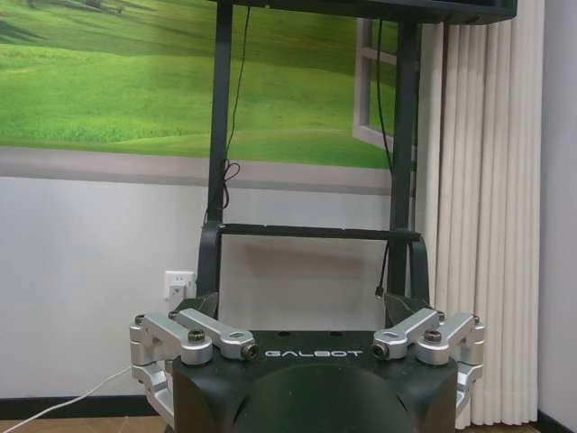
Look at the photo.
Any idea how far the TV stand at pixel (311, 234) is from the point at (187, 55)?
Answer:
68.0 centimetres
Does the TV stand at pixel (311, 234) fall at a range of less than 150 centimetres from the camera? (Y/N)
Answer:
Y
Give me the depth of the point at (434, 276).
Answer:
101.5 centimetres
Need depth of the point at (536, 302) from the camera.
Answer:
105.0 centimetres
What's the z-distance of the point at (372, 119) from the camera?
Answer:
113.4 centimetres
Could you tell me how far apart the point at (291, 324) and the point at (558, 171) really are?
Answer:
92.1 centimetres
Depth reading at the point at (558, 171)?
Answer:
103.2 centimetres
